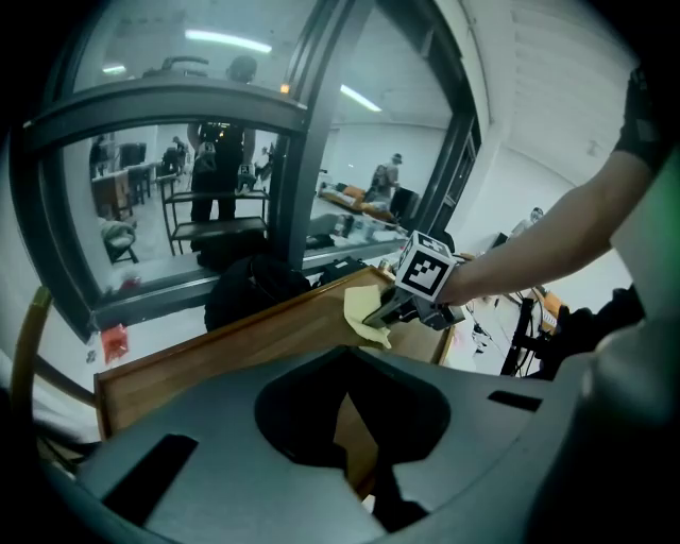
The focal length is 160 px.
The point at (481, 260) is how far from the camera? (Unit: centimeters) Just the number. 18.4
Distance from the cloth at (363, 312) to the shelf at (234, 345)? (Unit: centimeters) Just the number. 23.4
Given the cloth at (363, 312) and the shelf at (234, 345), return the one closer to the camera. shelf
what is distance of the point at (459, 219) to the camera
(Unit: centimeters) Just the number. 216.1
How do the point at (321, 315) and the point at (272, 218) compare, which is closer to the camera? point at (321, 315)
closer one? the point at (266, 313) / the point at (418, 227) point at (266, 313)
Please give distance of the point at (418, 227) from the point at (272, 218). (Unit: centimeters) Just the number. 168.4
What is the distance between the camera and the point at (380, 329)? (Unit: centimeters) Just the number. 30.0
